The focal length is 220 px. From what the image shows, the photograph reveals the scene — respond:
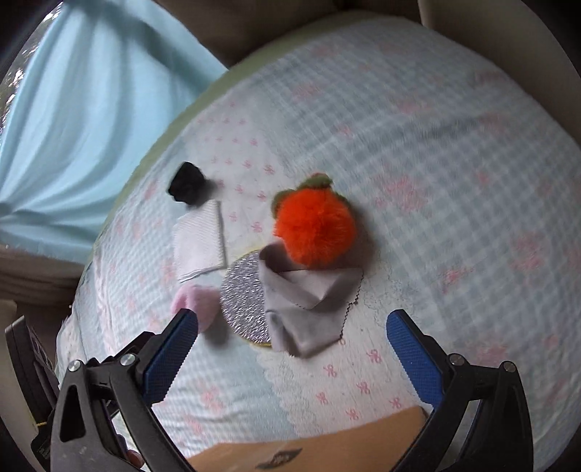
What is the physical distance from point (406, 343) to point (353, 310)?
0.117 meters

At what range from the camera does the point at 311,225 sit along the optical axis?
17.6cm

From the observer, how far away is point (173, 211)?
353 mm

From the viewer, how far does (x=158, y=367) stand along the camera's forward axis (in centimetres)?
6.9

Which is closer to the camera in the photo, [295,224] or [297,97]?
[295,224]

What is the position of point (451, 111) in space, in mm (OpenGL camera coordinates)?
(192, 164, -177)

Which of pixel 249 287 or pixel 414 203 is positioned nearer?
pixel 414 203

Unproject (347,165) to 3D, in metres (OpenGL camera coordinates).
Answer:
(0.063, 0.092, -0.229)

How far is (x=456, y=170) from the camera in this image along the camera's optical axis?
6.81 inches

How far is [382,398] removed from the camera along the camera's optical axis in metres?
0.173

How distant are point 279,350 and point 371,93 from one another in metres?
0.326

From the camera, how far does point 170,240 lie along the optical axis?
343 mm

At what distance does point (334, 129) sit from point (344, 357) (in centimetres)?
25.8

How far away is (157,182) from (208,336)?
0.336m

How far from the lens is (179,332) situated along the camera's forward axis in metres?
0.092

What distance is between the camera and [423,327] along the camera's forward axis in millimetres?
170

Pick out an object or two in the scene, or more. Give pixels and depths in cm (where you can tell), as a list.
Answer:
- orange plush fruit (314, 231): 17.6 cm
- grey cloth (305, 301): 20.1 cm
- pink fluffy ring (194, 301)
- white folded cloth (200, 241): 30.1 cm
- light blue curtain (73, 120)

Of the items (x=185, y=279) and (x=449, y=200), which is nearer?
(x=449, y=200)
